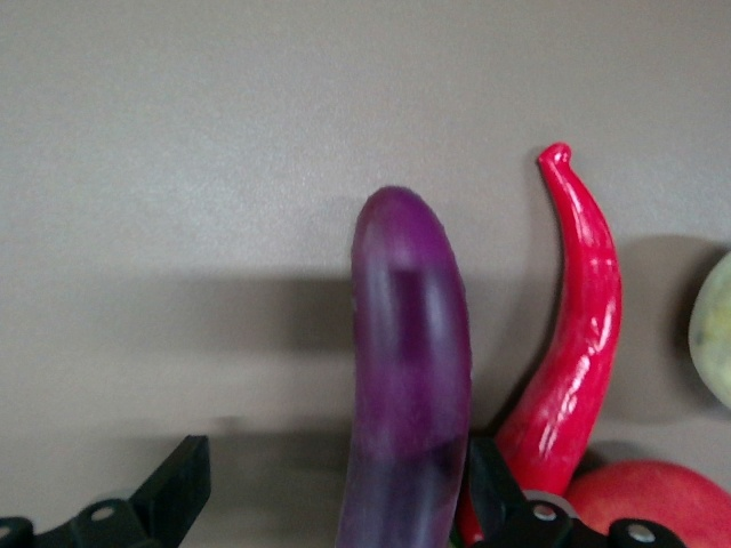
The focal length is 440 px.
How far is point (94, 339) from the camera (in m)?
0.164
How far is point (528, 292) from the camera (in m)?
0.184
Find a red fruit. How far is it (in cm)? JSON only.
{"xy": [666, 493], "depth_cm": 15.4}
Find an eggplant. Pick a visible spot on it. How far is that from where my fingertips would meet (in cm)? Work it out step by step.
Where the fingertips would meet: pixel (341, 446), depth ≈ 16.4 cm
Eggplant: pixel (409, 314), depth ≈ 13.8 cm
Ahead = object depth − fingertip depth = 13.8 − 16.4 = -2.6 cm
Right of the fingertips ≈ 2.3 cm
Down from the fingertips ≈ -5.1 cm
Distance = √(ahead² + right² + down²) = √((-2.6)² + 2.3² + (-5.1)²) = 6.2 cm
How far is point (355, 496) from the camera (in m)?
0.149
